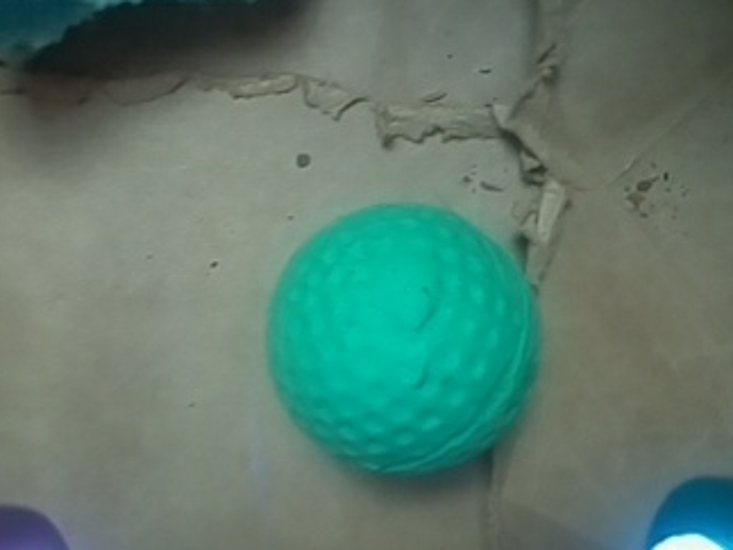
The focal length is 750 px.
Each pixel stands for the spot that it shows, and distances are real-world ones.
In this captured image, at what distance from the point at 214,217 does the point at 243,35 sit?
3.2cm

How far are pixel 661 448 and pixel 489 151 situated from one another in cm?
6.0

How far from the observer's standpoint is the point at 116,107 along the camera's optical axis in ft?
0.417

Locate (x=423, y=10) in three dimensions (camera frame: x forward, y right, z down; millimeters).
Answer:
(130, 10, -46)

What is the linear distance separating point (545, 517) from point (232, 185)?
0.260 ft

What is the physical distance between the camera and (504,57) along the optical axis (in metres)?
0.130

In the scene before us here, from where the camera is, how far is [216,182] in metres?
0.130

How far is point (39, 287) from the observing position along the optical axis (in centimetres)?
12.6

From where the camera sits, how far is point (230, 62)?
0.421 feet

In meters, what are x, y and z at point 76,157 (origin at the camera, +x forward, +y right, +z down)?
(0.127, -0.050, -0.020)

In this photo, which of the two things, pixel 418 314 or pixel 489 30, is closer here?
pixel 418 314

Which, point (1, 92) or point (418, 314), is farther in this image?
point (1, 92)

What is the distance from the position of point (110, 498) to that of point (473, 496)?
0.063m

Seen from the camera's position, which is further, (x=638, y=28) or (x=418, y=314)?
(x=638, y=28)

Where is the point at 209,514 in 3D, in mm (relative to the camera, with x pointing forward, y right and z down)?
(127, -27, 41)

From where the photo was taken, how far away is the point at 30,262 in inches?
4.97

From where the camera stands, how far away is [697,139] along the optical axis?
0.428ft

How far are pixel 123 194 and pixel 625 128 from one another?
8.7 cm

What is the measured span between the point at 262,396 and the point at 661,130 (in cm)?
8.3

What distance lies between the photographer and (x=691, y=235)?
0.432ft

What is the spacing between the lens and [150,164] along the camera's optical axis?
0.128m
